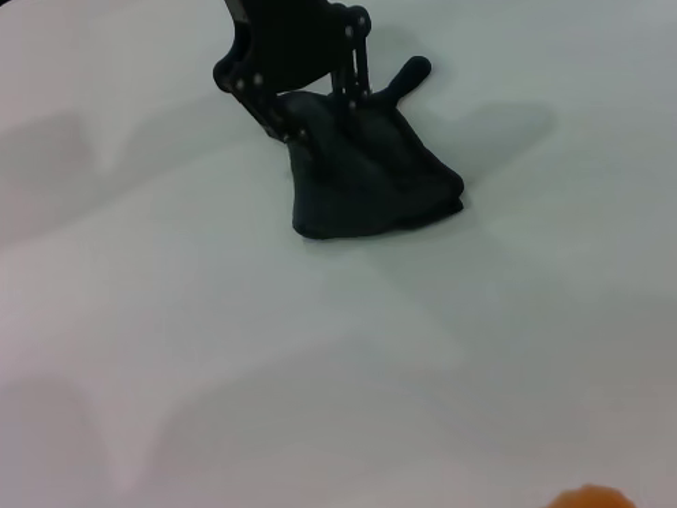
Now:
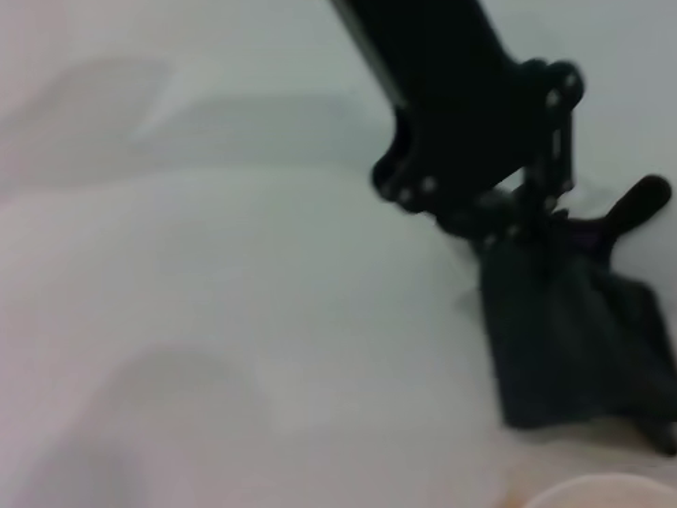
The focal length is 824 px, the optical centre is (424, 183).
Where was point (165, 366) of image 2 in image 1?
[183, 446]
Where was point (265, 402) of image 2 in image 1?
[282, 490]
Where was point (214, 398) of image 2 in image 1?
[231, 483]
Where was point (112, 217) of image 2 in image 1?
[138, 283]
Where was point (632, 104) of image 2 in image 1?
[667, 185]
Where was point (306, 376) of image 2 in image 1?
[325, 464]
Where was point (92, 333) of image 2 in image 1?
[111, 406]
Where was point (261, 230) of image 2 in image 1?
[285, 303]
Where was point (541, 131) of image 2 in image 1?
moved
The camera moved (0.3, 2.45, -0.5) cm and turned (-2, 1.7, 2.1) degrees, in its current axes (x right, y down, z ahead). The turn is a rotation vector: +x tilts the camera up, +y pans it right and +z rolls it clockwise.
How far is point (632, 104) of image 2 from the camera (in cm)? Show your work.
Same point in image 1: (667, 185)
Lens distortion: small
With the camera's turn undone = (667, 185) rotated by (2, -1.7, -2.1) degrees = (640, 148)
Disparity in y = 148 - 104 = 44 px
Pixels from centre = 148 - 183 = -35 px
Depth = (focal length * move down - pixels from centre * move ahead) / disparity = (824 * 2.45 - (-35) * (-0.5)) / 44 = (2018.8 - 17.5) / 44 = 2001.3 / 44 = 45.5 cm
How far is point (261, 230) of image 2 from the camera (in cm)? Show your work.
Same point in image 1: (285, 303)
Lens distortion: small
With the camera's turn undone = (285, 303) rotated by (2, -1.7, -2.1) degrees = (264, 280)
Disparity in y = 280 - 230 = 50 px
Pixels from centre = 280 - 183 = 97 px
Depth = (focal length * move down - pixels from centre * move ahead) / disparity = (824 * 2.45 - 97 * (-0.5)) / 50 = (2018.8 - (-48.5)) / 50 = 2067.3 / 50 = 41.3 cm
